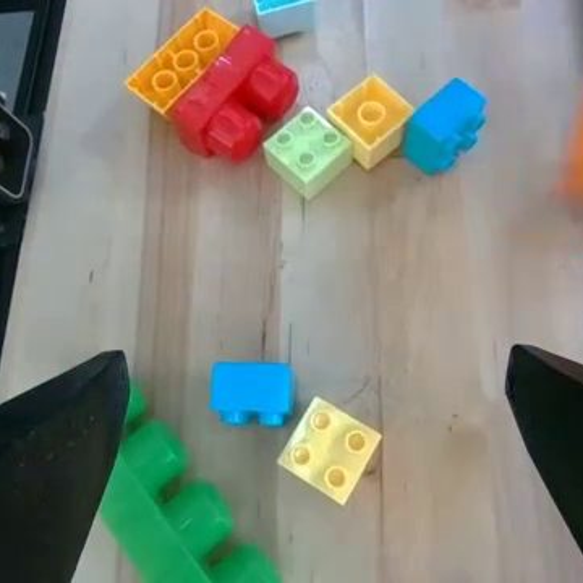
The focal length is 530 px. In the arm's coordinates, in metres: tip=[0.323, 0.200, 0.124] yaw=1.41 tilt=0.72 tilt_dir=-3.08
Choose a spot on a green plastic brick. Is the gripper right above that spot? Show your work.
Green plastic brick: pixel (170, 517)
Spot straight below the gripper: (360, 426)
Error right in the picture: about -0.074 m
Error up in the picture: about -0.035 m
Picture right, in the arm's axes = (cos(yaw), sin(yaw)) = (cos(1.41), sin(1.41)) = (0.160, 0.987)
Picture up, in the arm's axes = (-sin(yaw), cos(yaw)) = (-0.987, 0.160)
Move = error right * picture right + error up * picture up = -0.074 * (0.160, 0.987) + (-0.035) * (-0.987, 0.160) = (0.023, -0.079) m
Goal = tip + move = (0.323, 0.200) + (0.023, -0.079) = (0.346, 0.121) m
Length of the move = sqrt(0.023^2 + (-0.079)^2) = 0.082 m
Lined up (within 0.02 m)? 0.082 >= 0.02, so no
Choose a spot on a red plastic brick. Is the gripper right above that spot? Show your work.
Red plastic brick: pixel (235, 93)
Spot straight below the gripper: (360, 426)
Error right in the picture: about -0.055 m
Error up in the picture: about 0.161 m
Picture right, in the arm's axes = (cos(yaw), sin(yaw)) = (cos(1.41), sin(1.41)) = (0.160, 0.987)
Picture up, in the arm's axes = (-sin(yaw), cos(yaw)) = (-0.987, 0.160)
Move = error right * picture right + error up * picture up = -0.055 * (0.160, 0.987) + 0.161 * (-0.987, 0.160) = (-0.168, -0.029) m
Goal = tip + move = (0.323, 0.200) + (-0.168, -0.029) = (0.155, 0.171) m
Length of the move = sqrt((-0.168)^2 + (-0.029)^2) = 0.170 m
Lined up (within 0.02 m)? 0.170 >= 0.02, so no
